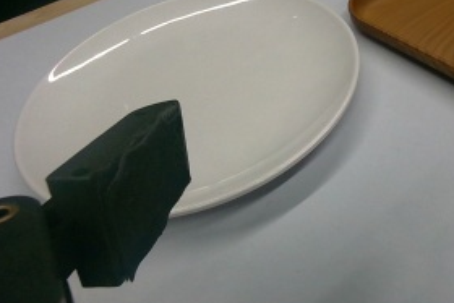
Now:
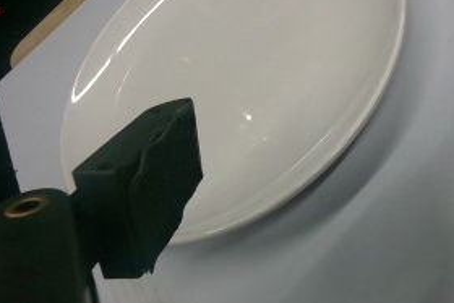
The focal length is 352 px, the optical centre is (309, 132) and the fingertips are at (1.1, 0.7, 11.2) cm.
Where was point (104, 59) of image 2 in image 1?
[82, 61]
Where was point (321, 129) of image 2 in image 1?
[277, 148]
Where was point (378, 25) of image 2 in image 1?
[336, 81]
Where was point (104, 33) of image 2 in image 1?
[89, 40]
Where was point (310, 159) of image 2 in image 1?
[265, 165]
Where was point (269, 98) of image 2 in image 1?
[236, 119]
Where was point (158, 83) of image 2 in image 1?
[133, 92]
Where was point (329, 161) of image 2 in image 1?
[284, 168]
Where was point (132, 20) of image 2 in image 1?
[118, 35]
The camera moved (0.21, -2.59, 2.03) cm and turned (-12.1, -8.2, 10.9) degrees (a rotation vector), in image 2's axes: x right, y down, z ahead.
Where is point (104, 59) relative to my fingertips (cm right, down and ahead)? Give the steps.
In image 1: (82, 61)
Lens distortion: small
Corrected for the turn = (82, 61) rotated by (12.1, 8.2, -10.9) degrees = (123, 28)
Shift in y = 28 - 59 = -31 px
Pixels from centre = 28 - 132 = -104 px
Depth = (focal length * move down - pixels from centre * move ahead) / shift = (352 * (-2.59) - (-104) * 2.03) / (-31) = (-911.68 - (-211.12)) / (-31) = -700.56 / (-31) = 22.6 cm
Right of the camera = (x - centre x) * depth / focal length = (104 - 309) * 22.6 / 352 = -13.2 cm
Down from the camera = (y - centre y) * depth / focal length = (59 - 132) * 22.6 / 352 = -4.7 cm
From the fingertips = (right, down, depth) - fingertips = (-13.2, -4.7, 22.6) - (1.1, 0.7, 11.2) = (-14.3, -5.4, 11.4) cm
Would closing now pinch that exact spot? no
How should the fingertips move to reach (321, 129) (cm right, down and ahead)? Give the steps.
In image 1: (277, 148)
Lens distortion: small
Corrected for the turn = (277, 148) rotated by (12.1, 8.2, -10.9) degrees = (324, 75)
Shift in y = 75 - 129 = -54 px
Pixels from centre = 75 - 132 = -57 px
Depth = (focal length * move down - pixels from centre * move ahead) / shift = (352 * (-2.59) - (-57) * 2.03) / (-54) = (-911.68 - (-115.71)) / (-54) = -795.97 / (-54) = 14.7 cm
Right of the camera = (x - centre x) * depth / focal length = (321 - 309) * 14.7 / 352 = 0.5 cm
Down from the camera = (y - centre y) * depth / focal length = (129 - 132) * 14.7 / 352 = -0.1 cm
From the fingertips = (right, down, depth) - fingertips = (0.5, -0.1, 14.7) - (1.1, 0.7, 11.2) = (-0.6, -0.8, 3.5) cm
Would closing now pinch that exact spot? no
